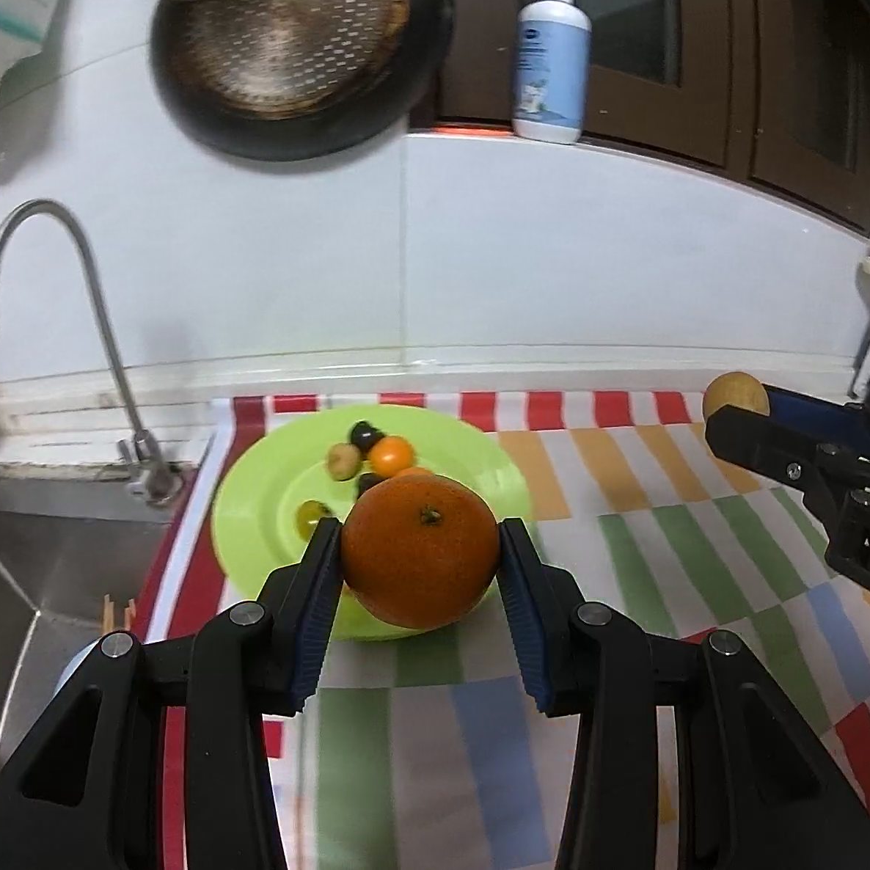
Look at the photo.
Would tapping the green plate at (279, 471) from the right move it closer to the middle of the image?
no
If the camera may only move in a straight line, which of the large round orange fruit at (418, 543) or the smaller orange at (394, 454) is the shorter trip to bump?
the large round orange fruit
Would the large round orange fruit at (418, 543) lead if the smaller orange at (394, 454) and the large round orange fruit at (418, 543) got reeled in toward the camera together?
yes
